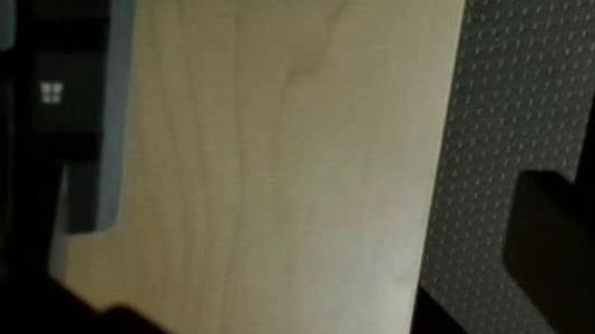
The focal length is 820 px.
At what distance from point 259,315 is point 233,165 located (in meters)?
0.053

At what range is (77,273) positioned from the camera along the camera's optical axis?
0.686ft

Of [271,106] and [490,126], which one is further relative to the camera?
[490,126]

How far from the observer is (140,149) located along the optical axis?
0.657ft

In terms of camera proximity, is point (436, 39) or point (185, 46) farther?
point (436, 39)

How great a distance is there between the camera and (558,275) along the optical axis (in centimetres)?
15.6

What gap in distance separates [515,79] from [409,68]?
1123mm

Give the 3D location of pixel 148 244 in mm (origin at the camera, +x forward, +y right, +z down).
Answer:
(215, -39, 21)

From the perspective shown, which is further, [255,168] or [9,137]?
[255,168]

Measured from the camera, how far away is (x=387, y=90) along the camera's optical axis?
22.7 centimetres

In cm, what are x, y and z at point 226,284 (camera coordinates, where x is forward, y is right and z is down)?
(23.4, -2.0, 3.3)

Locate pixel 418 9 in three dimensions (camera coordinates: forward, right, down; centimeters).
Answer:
(21.8, 3.1, -4.1)

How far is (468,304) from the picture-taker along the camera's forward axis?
155.4 cm

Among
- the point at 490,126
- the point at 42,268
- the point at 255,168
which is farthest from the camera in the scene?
the point at 490,126

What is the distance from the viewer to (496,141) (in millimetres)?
1361

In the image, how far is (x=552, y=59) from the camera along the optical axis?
4.307 ft

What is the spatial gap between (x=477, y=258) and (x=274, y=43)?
52.82 inches

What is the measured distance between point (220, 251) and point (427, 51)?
77 millimetres

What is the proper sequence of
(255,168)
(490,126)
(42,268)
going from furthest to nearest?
1. (490,126)
2. (255,168)
3. (42,268)

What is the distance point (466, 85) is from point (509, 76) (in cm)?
7.4

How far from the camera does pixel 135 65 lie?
189mm

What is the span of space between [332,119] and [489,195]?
123.8 cm

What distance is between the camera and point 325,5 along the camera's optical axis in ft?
0.672
